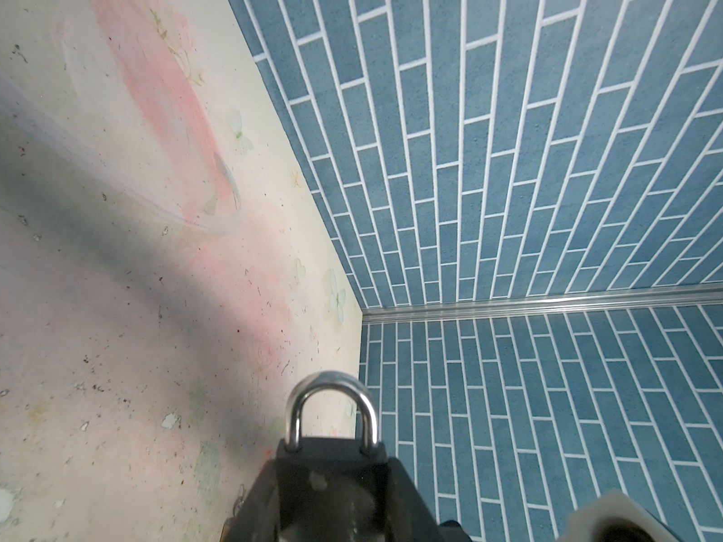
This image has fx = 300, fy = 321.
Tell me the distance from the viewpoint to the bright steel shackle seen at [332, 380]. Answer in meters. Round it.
0.10 m.
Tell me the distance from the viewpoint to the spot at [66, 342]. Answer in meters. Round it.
0.15 m.
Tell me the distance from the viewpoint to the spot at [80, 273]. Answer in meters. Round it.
0.16 m.
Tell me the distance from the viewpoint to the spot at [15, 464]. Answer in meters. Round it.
0.12 m.
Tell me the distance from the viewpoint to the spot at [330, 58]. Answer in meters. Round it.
0.43 m.
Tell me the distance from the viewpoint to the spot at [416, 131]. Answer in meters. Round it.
0.50 m.
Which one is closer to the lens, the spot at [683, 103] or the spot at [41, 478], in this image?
The spot at [41, 478].
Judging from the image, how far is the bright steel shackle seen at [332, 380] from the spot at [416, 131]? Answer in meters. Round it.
0.48 m.
